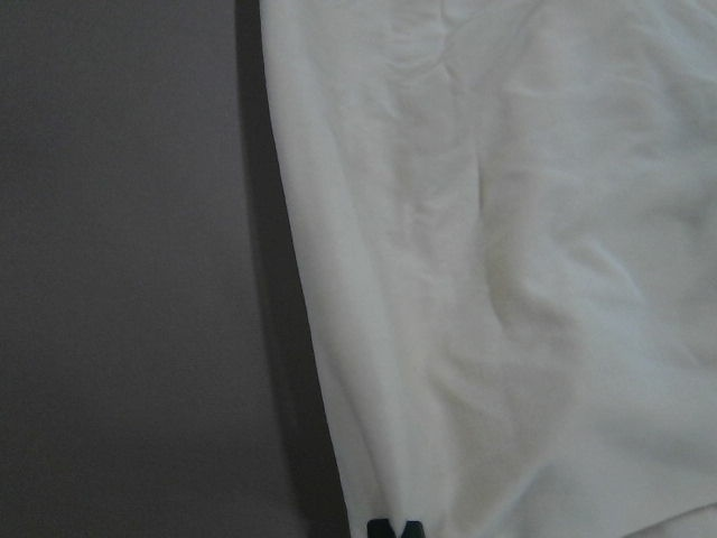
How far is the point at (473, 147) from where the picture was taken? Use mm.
199 mm
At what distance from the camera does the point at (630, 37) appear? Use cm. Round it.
23 cm
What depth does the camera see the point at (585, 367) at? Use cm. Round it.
18 cm
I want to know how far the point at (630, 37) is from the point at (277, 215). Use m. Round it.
0.18 m
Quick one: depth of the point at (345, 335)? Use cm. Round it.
15 cm
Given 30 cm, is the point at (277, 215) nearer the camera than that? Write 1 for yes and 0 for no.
1
